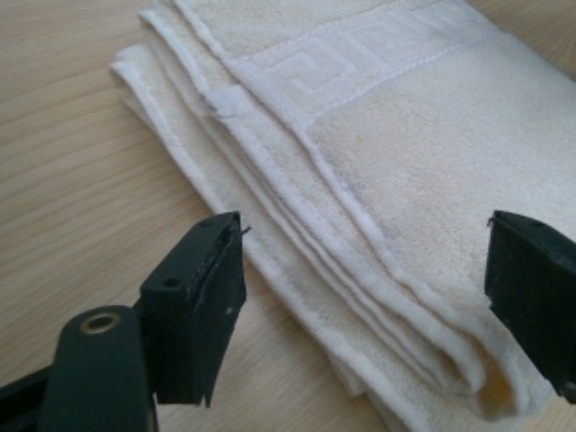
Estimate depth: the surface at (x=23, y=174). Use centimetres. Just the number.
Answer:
16.4
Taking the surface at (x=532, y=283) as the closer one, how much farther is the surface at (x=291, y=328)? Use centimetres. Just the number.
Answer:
6.8
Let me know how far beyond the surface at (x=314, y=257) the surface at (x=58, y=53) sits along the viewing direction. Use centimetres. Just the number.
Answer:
6.8
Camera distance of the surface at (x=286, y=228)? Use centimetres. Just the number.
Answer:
13.5
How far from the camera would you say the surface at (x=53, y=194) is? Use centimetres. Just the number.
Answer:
16.1
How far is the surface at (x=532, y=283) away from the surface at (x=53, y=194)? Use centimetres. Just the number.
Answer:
16.3
